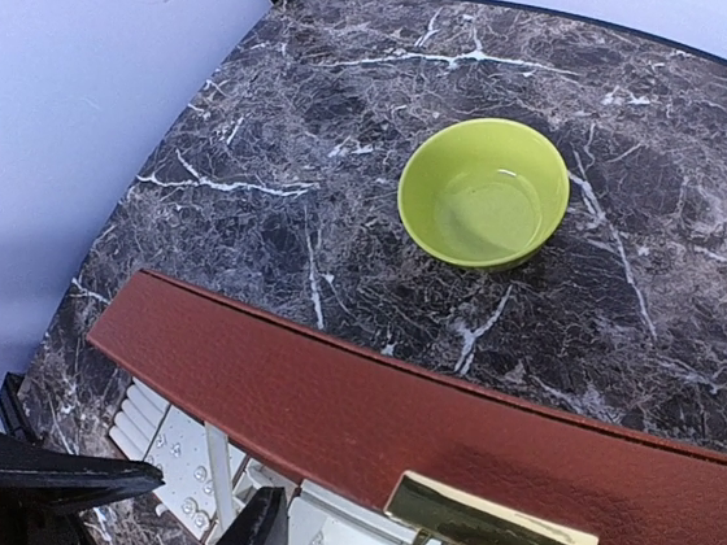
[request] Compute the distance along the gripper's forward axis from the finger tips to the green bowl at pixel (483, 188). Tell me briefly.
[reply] 9.9 inches in the pointing direction.
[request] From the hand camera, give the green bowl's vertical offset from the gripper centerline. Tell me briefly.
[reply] Target offset 0.5 inches up.
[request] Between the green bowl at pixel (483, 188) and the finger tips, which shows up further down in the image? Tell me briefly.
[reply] The finger tips are further down in the image.
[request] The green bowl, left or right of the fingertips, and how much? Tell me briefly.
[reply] 3.4 inches right, more or less.
